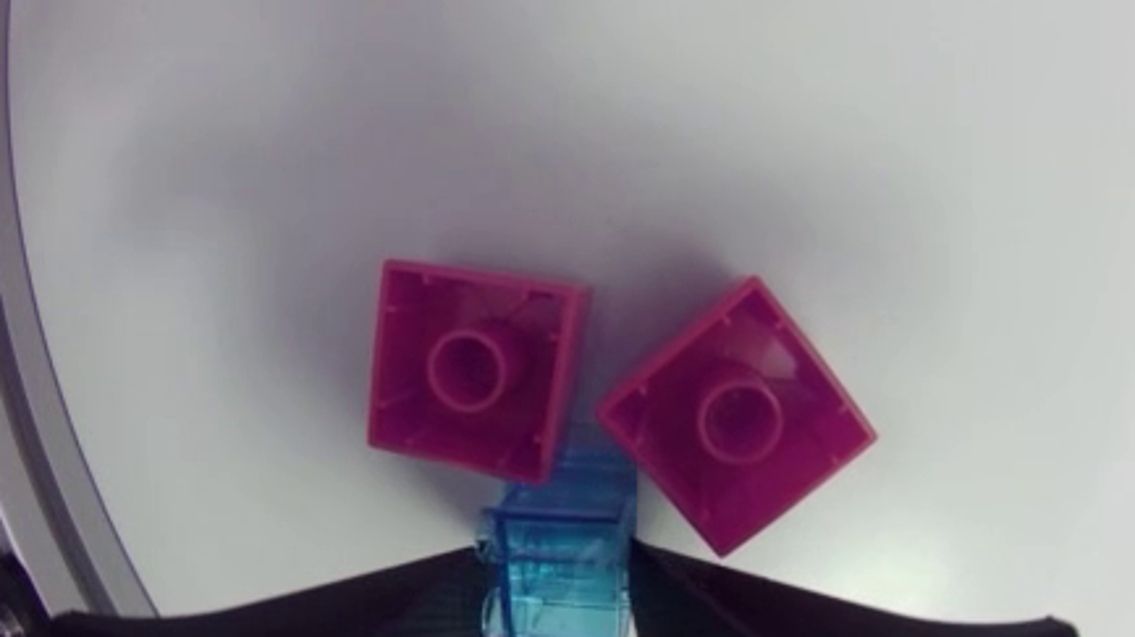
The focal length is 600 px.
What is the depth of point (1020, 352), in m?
0.10
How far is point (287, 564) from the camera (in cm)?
13.5
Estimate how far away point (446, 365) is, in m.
0.10
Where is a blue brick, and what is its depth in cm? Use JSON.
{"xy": [562, 601], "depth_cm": 8.9}
